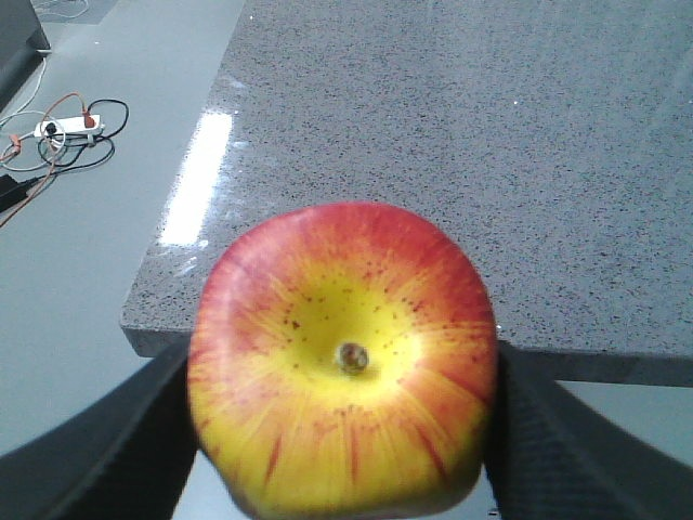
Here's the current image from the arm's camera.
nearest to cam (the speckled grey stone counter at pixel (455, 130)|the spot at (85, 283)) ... The speckled grey stone counter at pixel (455, 130).
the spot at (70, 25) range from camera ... 243 cm.
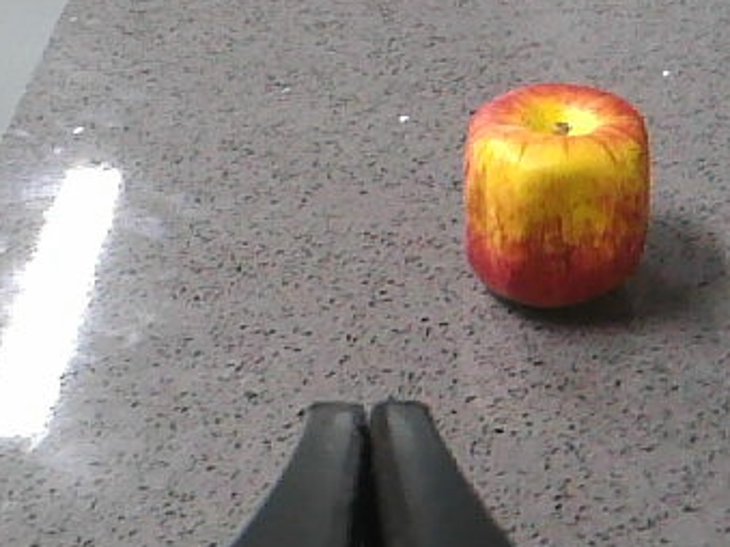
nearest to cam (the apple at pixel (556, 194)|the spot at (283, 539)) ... The spot at (283, 539).
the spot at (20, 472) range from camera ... 34 cm.
